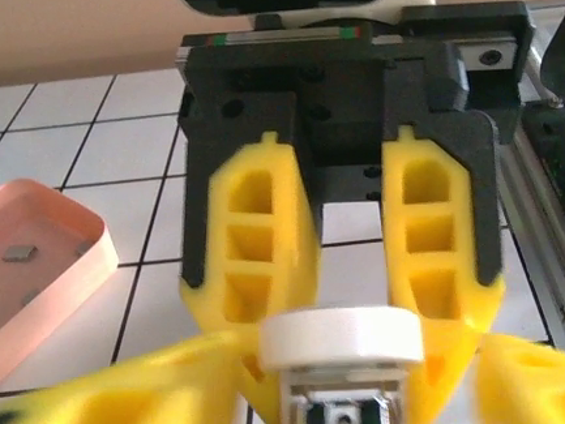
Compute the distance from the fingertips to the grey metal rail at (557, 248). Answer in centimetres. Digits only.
34.0
